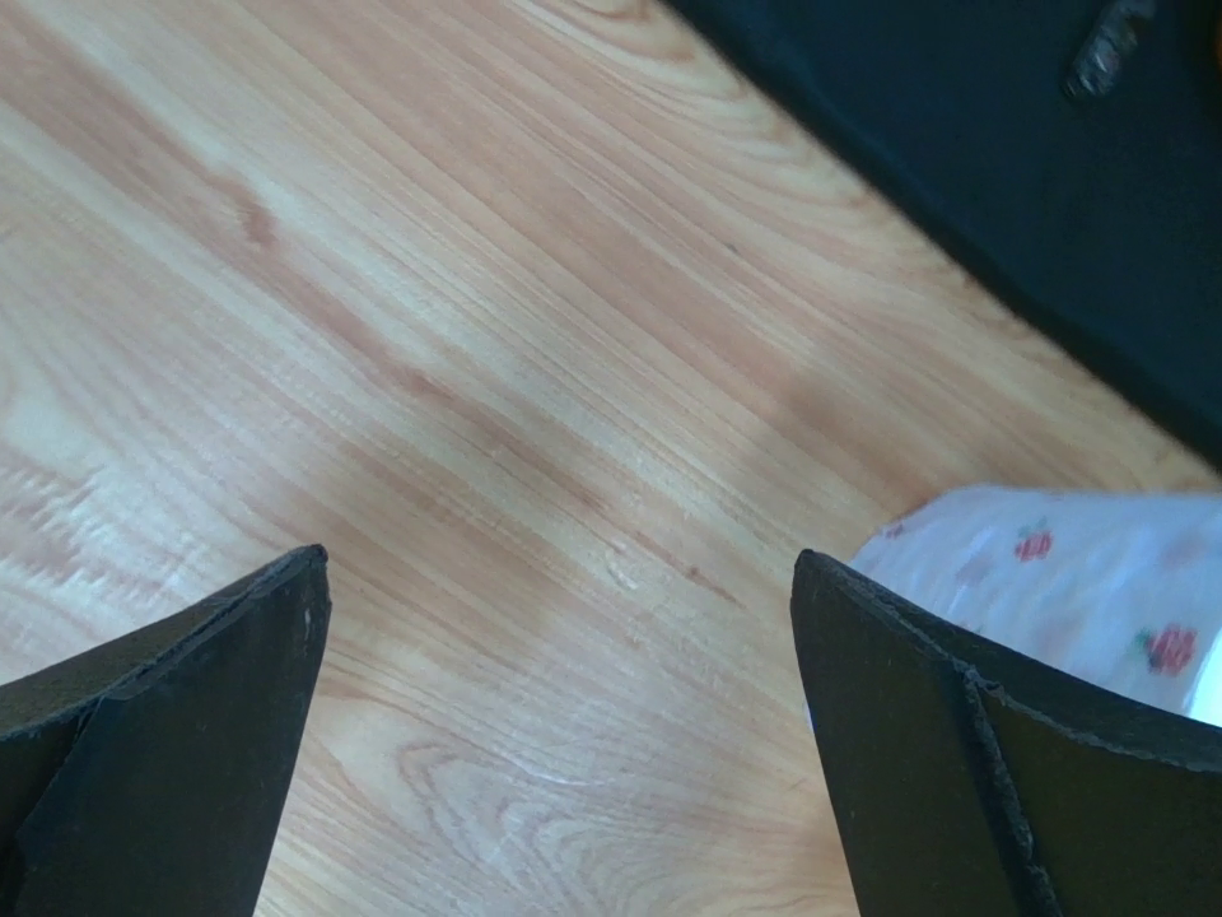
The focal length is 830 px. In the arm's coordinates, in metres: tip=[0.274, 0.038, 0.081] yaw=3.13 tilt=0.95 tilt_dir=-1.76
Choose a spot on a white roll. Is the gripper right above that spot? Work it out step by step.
White roll: at (1183, 596)
Spot straight below the gripper: (492, 553)
Gap right in the picture: about 0.109 m
Gap up in the picture: about -0.003 m
Picture right, in the arm's axes = (cos(yaw), sin(yaw)) = (cos(3.13), sin(3.13)) = (-1.000, 0.012)
Picture up, in the arm's axes = (-sin(yaw), cos(yaw)) = (-0.012, -1.000)
Move = gap right * picture right + gap up * picture up = 0.109 * (-1.000, 0.012) + (-0.003) * (-0.012, -1.000) = (-0.109, 0.004) m
Target = tip + move = (0.274, 0.038) + (-0.109, 0.004) = (0.165, 0.042) m
Distance to move = sqrt((-0.109)^2 + 0.004^2) = 0.109 m
Lined up (within 0.02 m)? 0.109 >= 0.02, so no
